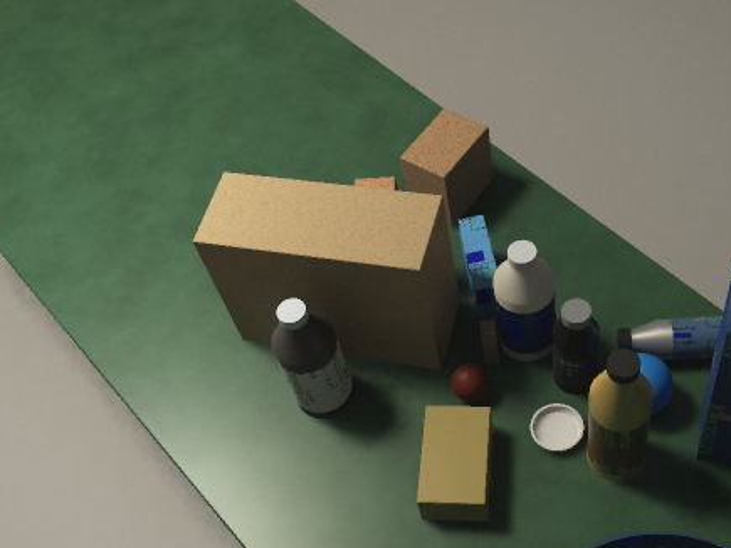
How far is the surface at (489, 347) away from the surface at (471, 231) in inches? 5.6
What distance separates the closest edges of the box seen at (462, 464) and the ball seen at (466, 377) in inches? 0.8
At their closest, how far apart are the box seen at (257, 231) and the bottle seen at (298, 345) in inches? 0.7
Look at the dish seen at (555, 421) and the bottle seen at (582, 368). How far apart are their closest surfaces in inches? 0.8
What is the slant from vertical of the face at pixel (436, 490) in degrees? 90
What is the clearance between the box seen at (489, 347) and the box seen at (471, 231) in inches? 1.4
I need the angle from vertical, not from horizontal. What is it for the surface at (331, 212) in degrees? 90
